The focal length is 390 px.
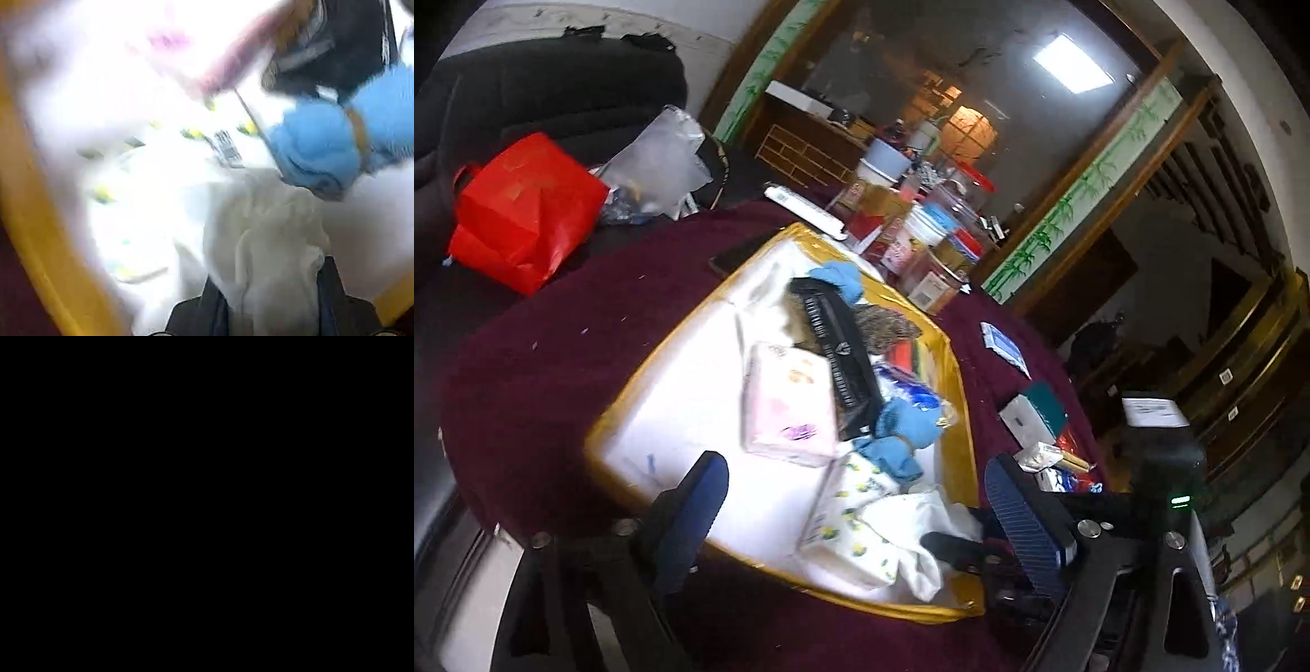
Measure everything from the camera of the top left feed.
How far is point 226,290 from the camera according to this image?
100 millimetres

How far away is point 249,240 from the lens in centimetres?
10.8

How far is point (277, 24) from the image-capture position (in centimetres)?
17.5

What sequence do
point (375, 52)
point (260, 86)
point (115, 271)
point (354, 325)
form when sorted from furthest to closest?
point (260, 86), point (375, 52), point (115, 271), point (354, 325)

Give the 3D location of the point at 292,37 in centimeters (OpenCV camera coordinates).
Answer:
(3.9, -6.2, 17.3)

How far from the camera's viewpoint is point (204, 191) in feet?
0.391

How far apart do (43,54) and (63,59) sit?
0.049ft

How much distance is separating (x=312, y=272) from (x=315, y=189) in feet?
0.179

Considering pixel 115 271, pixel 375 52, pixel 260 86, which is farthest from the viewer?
pixel 260 86

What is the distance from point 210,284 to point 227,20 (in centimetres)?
11.9

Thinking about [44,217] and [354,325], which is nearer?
[354,325]

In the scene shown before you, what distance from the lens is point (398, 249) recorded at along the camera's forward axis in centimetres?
14.7

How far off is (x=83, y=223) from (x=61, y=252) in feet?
0.076

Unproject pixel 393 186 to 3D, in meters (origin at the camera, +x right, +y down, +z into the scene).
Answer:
(0.082, 0.008, 0.158)

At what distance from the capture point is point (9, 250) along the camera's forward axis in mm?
165

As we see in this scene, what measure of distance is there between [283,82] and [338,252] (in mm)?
80

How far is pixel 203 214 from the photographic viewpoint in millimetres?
116

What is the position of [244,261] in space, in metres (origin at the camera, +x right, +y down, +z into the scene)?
(0.010, 0.026, 0.104)

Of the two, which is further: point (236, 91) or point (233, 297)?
point (236, 91)

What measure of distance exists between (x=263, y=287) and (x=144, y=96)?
117mm

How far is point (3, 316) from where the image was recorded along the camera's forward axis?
152 mm

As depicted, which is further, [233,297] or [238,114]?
[238,114]

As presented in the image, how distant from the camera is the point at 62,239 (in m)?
0.144
